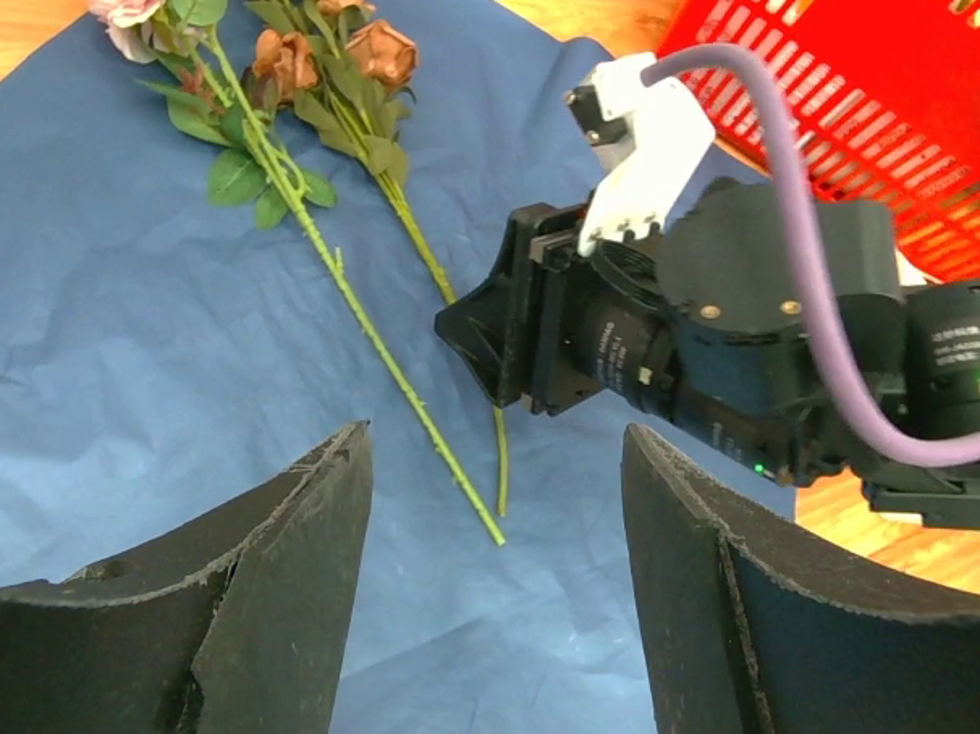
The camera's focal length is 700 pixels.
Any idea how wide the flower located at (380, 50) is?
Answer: About 4.3 centimeters.
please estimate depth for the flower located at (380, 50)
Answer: About 44.2 centimeters.
